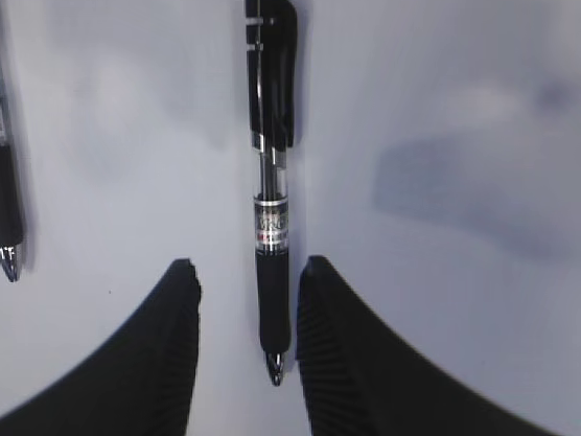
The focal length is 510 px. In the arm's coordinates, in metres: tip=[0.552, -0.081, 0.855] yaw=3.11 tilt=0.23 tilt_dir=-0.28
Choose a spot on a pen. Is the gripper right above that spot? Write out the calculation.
Pen: at (271, 13)
Going straight down, the gripper lands at: (276, 185)
Error right in the picture: about -0.004 m
Error up in the picture: about 0.055 m
Picture right, in the arm's axes = (cos(yaw), sin(yaw)) = (cos(3.11), sin(3.11)) = (-1.000, 0.032)
Picture up, in the arm's axes = (-sin(yaw), cos(yaw)) = (-0.032, -1.000)
Move = error right * picture right + error up * picture up = -0.004 * (-1.000, 0.032) + 0.055 * (-0.032, -1.000) = (0.002, -0.055) m
New position = tip + move = (0.552, -0.081) + (0.002, -0.055) = (0.554, -0.136) m
Distance to move = sqrt(0.002^2 + (-0.055)^2) = 0.055 m
Lined up (within 0.02 m)? 0.055 >= 0.02, so no
